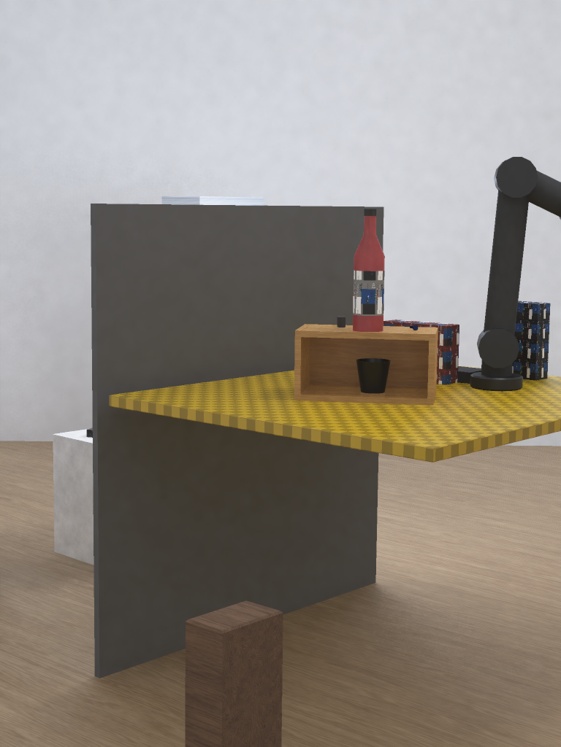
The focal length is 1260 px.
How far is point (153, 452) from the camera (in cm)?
339.0
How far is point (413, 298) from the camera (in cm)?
655.0
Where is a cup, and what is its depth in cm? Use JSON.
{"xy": [372, 374], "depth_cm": 316.1}
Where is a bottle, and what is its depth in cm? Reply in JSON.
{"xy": [369, 279], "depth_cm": 309.7}
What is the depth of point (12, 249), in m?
6.498
